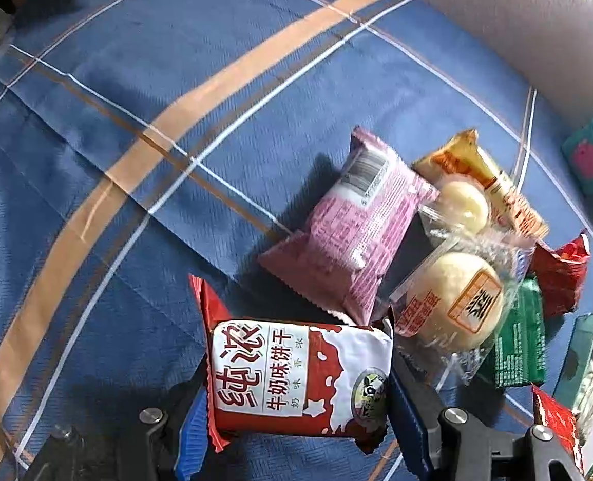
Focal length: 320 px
**The blue checked cloth near (x=121, y=92) — depth?
1: 0.073 m
2: 0.119 m
3: 0.196 m**
3

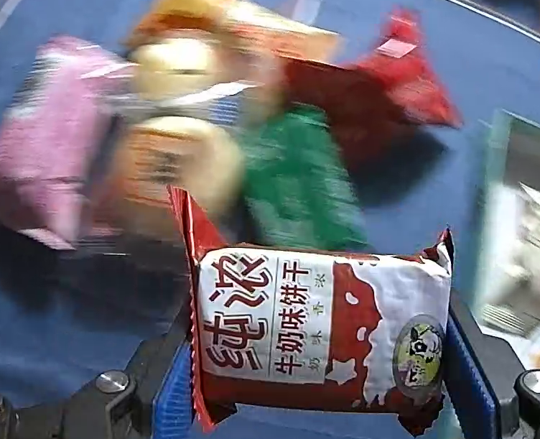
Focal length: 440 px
**The red-and-white milk biscuit pack near (x=323, y=330) — depth?
1: 0.098 m
2: 0.025 m
3: 0.013 m
4: 0.050 m**
1

